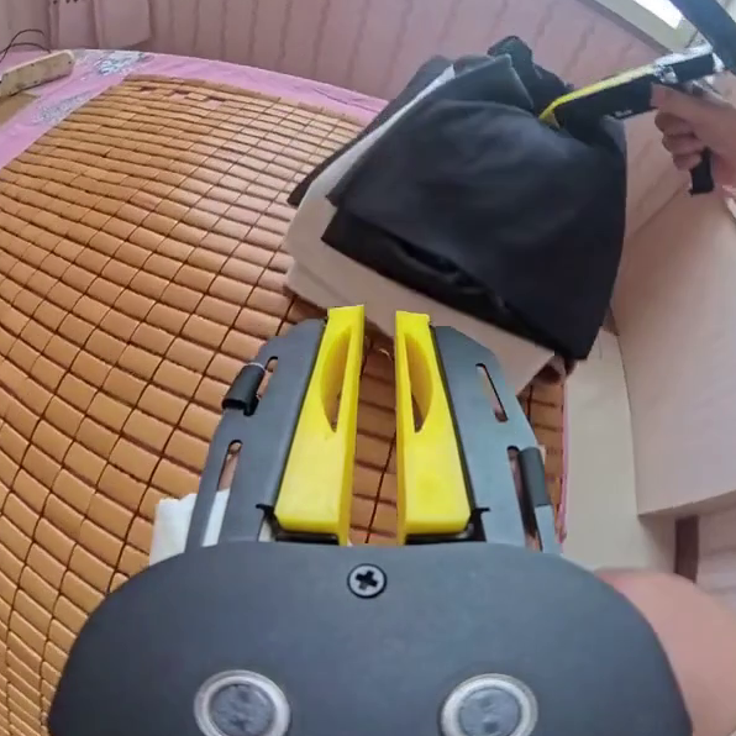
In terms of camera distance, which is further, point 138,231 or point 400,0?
point 400,0

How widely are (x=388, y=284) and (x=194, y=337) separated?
0.191 m

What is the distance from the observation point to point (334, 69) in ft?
3.151

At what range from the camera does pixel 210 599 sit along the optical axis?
47 mm

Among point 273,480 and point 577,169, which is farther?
point 577,169

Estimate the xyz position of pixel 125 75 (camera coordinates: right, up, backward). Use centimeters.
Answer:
(-56.7, 62.1, -47.6)

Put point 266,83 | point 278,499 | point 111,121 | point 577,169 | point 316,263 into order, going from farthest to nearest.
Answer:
point 266,83 → point 111,121 → point 316,263 → point 577,169 → point 278,499

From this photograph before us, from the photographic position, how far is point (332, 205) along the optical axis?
262 mm

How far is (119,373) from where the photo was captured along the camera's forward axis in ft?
0.913

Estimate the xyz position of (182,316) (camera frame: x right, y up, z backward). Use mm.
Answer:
(-186, 45, -315)

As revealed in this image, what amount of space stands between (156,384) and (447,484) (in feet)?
0.979

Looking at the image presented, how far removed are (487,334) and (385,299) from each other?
0.295ft

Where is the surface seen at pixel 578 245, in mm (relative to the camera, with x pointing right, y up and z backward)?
(168, 92, -231)

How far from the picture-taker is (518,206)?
0.227 meters

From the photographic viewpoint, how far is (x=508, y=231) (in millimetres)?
234

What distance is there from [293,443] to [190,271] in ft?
1.094

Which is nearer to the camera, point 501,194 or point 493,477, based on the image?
point 493,477

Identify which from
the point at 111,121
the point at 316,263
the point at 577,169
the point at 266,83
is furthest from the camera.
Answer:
the point at 266,83

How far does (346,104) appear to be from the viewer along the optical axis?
0.548 metres

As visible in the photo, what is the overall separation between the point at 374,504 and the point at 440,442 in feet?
0.759

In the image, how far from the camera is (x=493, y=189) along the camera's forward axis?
0.744 ft

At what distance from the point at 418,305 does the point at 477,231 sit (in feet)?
0.255

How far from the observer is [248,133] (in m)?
0.453
